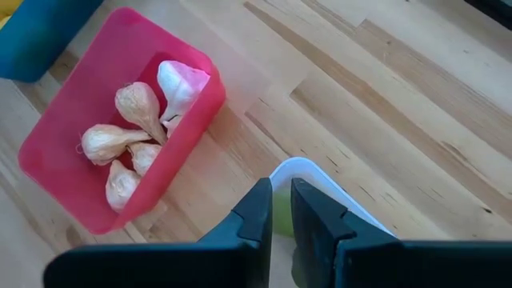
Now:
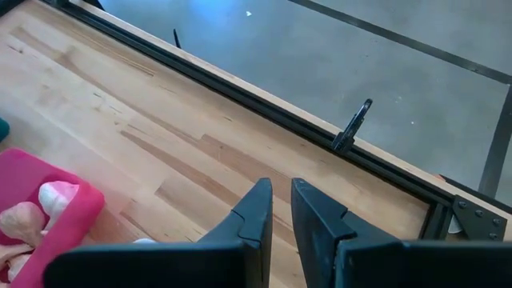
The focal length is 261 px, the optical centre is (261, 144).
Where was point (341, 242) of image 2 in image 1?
on the gripper
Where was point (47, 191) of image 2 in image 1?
[169, 73]
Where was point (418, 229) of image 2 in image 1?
out of view
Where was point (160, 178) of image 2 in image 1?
[298, 76]
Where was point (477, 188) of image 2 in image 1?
out of view
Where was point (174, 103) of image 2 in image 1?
out of view
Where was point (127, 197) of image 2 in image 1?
[254, 94]
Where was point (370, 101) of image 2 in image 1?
out of view
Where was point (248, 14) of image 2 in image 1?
out of view
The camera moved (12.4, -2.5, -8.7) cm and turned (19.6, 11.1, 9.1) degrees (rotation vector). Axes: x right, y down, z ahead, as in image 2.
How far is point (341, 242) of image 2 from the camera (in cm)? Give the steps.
Match in image 1: it moves with the camera, so can't triangulate
Depth by eye ≈ 6.0 cm
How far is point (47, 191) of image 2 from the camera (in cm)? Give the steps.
Match in image 1: (169, 73)
Lens distortion: small
Corrected for the turn = (169, 73) rotated by (-19.6, -11.1, -9.1) degrees = (106, 182)
Parallax in x = 106 - 47 = 59 px
Pixels from centre = 106 - 261 = -155 px
Depth = (focal length · move right - pixels from centre · move ahead) / parallax = (261 · 12.4 - (-155) · (-8.7)) / 59 = (3236.4 - 1348.5) / 59 = 1887.9 / 59 = 32.0 cm
